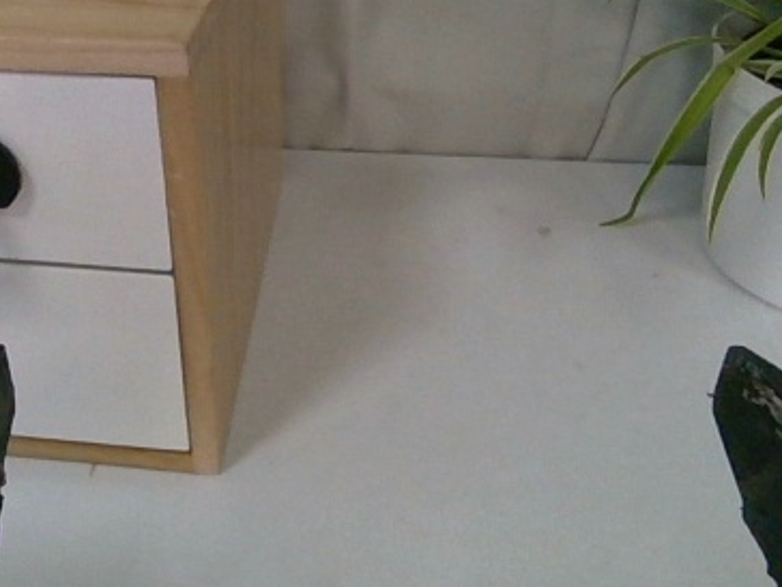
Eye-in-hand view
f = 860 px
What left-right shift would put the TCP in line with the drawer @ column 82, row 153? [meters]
Something like 0.077 meters left.

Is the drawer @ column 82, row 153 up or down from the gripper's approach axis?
It's down.

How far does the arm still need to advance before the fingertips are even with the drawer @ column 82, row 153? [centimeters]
18.6 centimeters or so.

